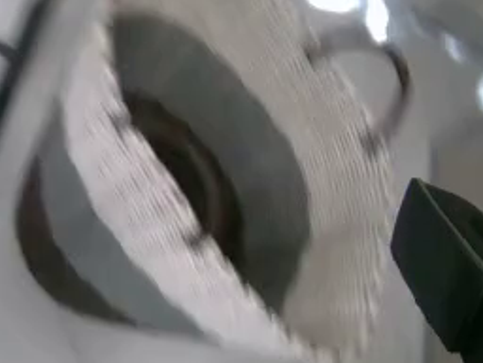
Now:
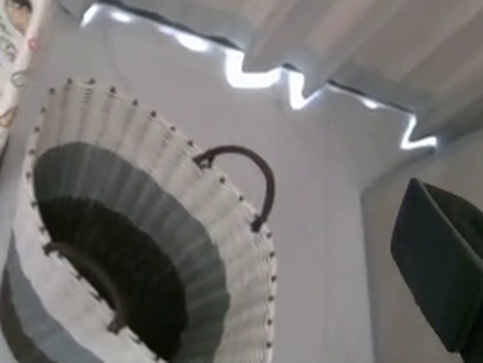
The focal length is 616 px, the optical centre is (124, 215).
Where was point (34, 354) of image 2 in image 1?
[60, 269]
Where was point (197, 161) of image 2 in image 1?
[309, 55]
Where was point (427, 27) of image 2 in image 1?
out of view
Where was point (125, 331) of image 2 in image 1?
[208, 247]
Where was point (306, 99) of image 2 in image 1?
[386, 24]
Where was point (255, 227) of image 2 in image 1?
[369, 145]
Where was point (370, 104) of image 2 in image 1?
[452, 44]
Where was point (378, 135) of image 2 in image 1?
[456, 85]
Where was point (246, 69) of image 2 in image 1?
out of view
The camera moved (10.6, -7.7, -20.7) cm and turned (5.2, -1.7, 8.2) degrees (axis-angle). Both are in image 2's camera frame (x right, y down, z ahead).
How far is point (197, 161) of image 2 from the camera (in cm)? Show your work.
Same point in image 1: (309, 55)
Lens distortion: small
Without the rotation = (309, 55) rotated by (-5.2, 1.7, -8.2) degrees = (304, 87)
Shift in x = 304 - 197 = 107 px
Pixels from centre = 304 - 124 = 180 px
Depth = (focal length * move right - pixels from centre * move ahead) / shift = (616 * 10.6 - 180 * (-20.7)) / 107 = (6529.6 - (-3726)) / 107 = 10255.6 / 107 = 95.8 cm
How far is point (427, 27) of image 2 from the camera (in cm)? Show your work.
Same point in image 1: out of view, so can't triangulate
Depth: about 150.3 cm
